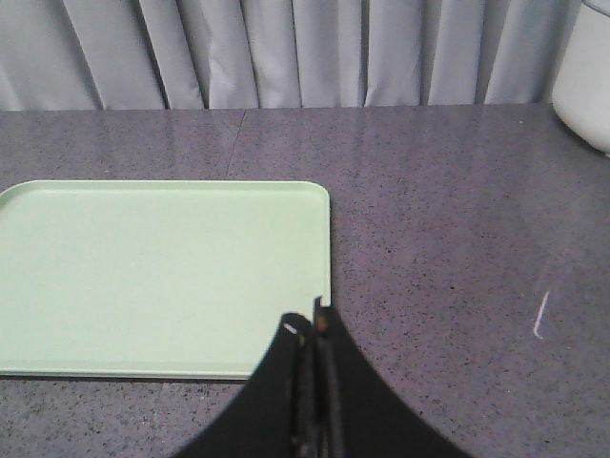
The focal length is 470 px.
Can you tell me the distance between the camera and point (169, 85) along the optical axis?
0.74 meters

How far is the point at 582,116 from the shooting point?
1.947ft

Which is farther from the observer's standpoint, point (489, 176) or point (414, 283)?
point (489, 176)

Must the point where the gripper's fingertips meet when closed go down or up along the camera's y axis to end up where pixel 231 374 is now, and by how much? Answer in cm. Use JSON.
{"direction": "down", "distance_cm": 8.3}

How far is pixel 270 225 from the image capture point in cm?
49.7

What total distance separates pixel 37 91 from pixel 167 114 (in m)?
0.21

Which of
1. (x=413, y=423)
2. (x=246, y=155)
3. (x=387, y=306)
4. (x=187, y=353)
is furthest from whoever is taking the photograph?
(x=246, y=155)

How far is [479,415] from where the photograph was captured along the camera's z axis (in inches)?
12.78

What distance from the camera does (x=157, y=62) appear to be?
0.72 m

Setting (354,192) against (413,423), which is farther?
(354,192)

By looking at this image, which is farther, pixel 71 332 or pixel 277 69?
pixel 277 69

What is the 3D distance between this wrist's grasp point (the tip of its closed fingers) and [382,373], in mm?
257

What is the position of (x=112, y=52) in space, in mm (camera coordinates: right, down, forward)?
(-284, -249, 710)

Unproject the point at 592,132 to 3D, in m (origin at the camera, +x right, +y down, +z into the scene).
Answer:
(0.357, -0.105, 0.582)

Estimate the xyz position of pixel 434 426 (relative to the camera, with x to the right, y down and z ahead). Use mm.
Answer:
(89, 140, 319)

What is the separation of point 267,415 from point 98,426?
30.8 centimetres

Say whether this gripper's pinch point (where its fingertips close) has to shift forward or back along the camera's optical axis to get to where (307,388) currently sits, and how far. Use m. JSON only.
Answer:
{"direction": "back", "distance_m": 0.033}

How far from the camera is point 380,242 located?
1.557 ft

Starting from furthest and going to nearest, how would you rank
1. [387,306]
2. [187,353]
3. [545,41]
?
[545,41], [387,306], [187,353]

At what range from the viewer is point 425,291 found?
419mm

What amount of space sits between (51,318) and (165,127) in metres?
0.37

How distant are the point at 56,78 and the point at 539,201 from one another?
71.1 cm

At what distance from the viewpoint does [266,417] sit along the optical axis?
0.07 m

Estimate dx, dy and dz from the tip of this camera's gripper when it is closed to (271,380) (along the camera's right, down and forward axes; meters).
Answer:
(-0.008, -0.004, -0.035)

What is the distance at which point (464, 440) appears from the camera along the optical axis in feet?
1.02

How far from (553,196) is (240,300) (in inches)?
14.54

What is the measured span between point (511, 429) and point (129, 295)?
31.9 centimetres
